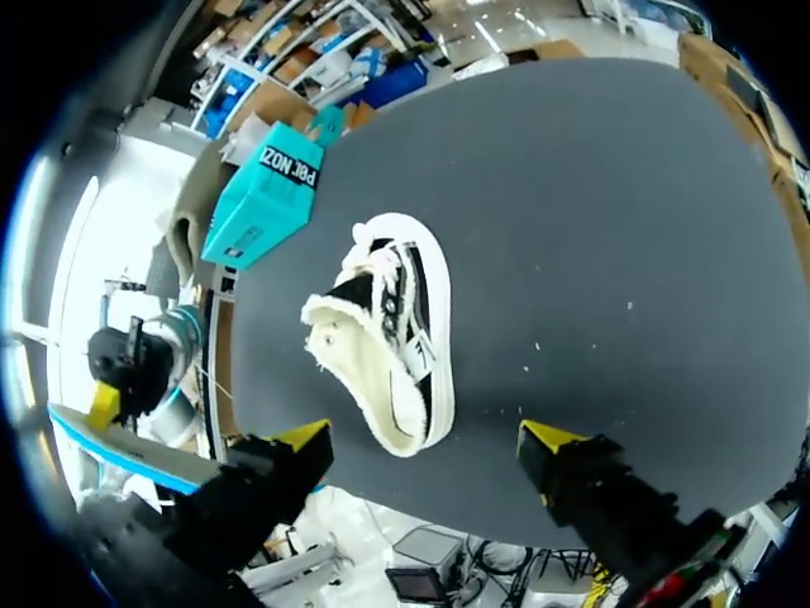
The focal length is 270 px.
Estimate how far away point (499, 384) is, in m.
0.241
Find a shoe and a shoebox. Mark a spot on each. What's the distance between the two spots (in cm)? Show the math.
Shoe: pixel (381, 326), depth: about 19.4 cm
Shoebox: pixel (266, 202), depth: about 38.2 cm
Gap in the image plane: about 33.4 cm
Depth gap = 38.2 - 19.4 = 18.8 cm
Distance = sqrt(gap in the image plane^2 + depth gap^2) = sqrt(33.4^2 + 18.8^2) = 38.3 cm
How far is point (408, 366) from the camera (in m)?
0.219
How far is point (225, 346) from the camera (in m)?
1.118
